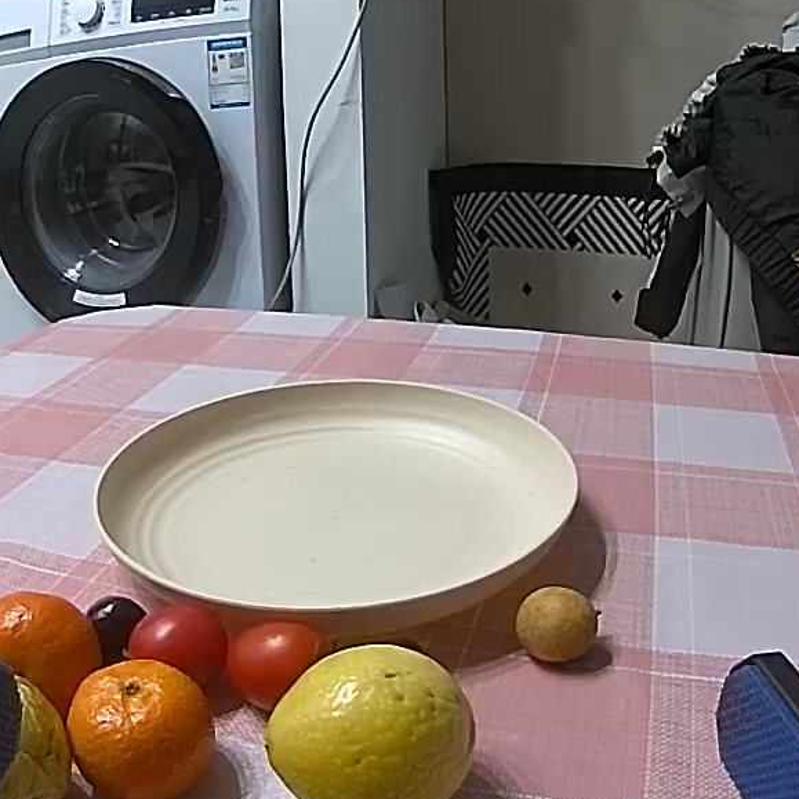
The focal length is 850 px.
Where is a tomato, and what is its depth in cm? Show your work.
Location: (272, 653)
Opposite edges: (237, 690), (302, 622)
Apparent size = √((302 - 237)² + (690 - 622)²) = 94 px
True size ≈ 2.8 cm
Depth = focal length × true size / apparent size = 850 × 2.8 / 94 = 25.3 cm
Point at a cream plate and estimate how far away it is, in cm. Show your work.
Location: (348, 509)
Opposite edges: (95, 508), (571, 508)
Apparent size = 571 - 95 = 476 px
True size ≈ 19.1 cm
Depth = focal length × true size / apparent size = 850 × 19.1 / 476 = 34.1 cm
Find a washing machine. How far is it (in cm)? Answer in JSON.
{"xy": [126, 93], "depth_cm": 121.4}
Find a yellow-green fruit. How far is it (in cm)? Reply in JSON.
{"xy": [371, 734], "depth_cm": 18.7}
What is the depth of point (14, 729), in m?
0.104
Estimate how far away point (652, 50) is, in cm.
148.1
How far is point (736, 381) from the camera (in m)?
0.496
